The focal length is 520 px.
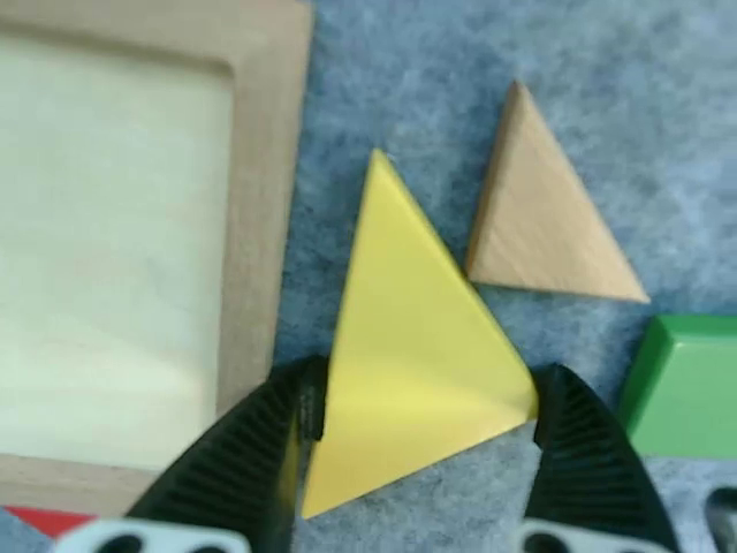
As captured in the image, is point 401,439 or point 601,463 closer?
point 601,463

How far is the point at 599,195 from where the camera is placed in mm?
92

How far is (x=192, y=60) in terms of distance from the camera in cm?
7.7

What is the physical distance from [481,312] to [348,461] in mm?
48

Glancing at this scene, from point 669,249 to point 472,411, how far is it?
0.049 m

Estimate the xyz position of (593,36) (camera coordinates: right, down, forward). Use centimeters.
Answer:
(3.1, -3.6, 7.7)

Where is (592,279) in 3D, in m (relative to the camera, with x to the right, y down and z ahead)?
(0.037, 0.000, 0.091)

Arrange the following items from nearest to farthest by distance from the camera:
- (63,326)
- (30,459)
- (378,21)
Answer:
(378,21) → (63,326) → (30,459)

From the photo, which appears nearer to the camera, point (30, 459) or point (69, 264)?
point (69, 264)

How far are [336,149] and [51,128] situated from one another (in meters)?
0.045

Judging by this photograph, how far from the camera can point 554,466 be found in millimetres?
88

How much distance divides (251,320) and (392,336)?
28mm

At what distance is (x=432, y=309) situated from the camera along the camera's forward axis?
0.095 meters

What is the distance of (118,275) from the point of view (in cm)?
9.7

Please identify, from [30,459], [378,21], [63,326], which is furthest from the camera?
[30,459]

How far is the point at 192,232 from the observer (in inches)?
3.63

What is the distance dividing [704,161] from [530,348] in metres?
0.048

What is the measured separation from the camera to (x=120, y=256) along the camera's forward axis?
9.5 cm

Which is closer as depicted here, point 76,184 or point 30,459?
point 76,184

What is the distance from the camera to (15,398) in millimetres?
114

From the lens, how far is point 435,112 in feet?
0.273

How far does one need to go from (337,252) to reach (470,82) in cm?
3.8

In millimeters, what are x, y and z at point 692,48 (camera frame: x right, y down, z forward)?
(47, -34, 78)
